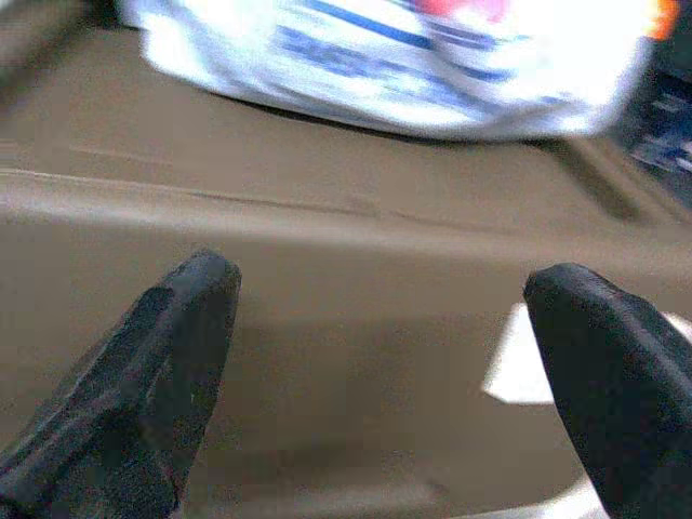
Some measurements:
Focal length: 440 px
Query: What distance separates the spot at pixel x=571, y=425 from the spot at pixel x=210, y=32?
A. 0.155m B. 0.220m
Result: B
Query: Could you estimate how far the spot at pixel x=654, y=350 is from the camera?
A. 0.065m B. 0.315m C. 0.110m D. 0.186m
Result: A
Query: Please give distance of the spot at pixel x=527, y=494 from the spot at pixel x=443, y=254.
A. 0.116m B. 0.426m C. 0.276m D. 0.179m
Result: D
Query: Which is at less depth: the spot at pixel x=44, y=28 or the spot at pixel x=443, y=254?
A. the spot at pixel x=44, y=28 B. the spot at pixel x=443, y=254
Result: B
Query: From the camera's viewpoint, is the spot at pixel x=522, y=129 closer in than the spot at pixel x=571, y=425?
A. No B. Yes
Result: A
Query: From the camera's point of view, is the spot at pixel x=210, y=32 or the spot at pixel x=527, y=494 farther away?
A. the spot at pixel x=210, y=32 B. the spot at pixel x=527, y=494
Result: B
